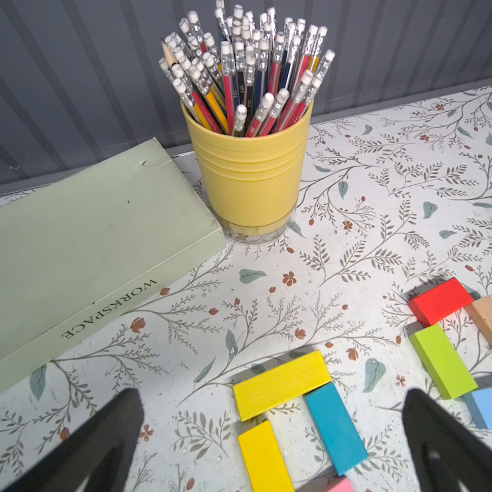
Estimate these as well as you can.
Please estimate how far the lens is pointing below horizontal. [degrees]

58°

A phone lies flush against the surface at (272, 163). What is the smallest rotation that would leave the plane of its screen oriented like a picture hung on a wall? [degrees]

3°

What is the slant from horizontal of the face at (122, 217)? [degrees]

1°

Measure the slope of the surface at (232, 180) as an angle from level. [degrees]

87°

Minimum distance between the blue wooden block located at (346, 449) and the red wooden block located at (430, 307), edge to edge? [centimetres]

11.8 centimetres

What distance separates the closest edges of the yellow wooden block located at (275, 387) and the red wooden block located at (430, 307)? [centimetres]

11.4 centimetres

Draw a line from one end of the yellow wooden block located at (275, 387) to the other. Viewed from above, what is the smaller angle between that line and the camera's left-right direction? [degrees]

18°

